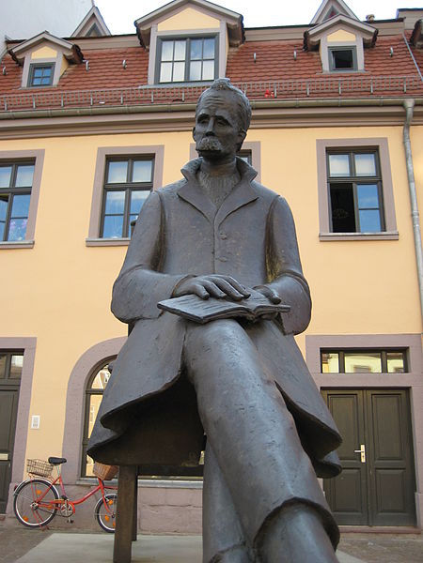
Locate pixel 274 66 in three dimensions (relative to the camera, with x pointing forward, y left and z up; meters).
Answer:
(12.63, -1.35, 4.58)

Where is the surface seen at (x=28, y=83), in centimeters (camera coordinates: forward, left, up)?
(1310, 403, 438)

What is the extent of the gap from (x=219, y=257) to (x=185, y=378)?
62 centimetres

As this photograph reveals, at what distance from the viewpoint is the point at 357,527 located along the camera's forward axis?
9.09 metres

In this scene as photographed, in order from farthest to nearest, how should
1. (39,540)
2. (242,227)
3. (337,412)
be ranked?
(337,412), (39,540), (242,227)

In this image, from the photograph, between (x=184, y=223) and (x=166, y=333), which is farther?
(x=184, y=223)

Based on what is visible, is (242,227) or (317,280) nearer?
(242,227)

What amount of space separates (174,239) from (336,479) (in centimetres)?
821

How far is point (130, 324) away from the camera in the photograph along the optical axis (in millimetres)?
2246

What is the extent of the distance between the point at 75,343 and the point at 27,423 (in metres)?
1.51

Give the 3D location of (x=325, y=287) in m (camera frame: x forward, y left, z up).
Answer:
(10.03, -1.93, -0.10)

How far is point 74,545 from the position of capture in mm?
2797

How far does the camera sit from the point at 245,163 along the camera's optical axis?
2637 mm

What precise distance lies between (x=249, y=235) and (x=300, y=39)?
12.5m

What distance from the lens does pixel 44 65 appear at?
43.7 ft

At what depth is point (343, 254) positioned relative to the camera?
10.2m

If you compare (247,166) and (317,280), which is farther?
(317,280)

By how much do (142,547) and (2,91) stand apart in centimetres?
1230

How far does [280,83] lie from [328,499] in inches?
307

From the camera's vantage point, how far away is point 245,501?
4.42 feet

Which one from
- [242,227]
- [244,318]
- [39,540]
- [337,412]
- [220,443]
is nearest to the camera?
[220,443]

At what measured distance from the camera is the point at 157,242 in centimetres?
243

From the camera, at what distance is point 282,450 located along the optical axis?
4.50 ft
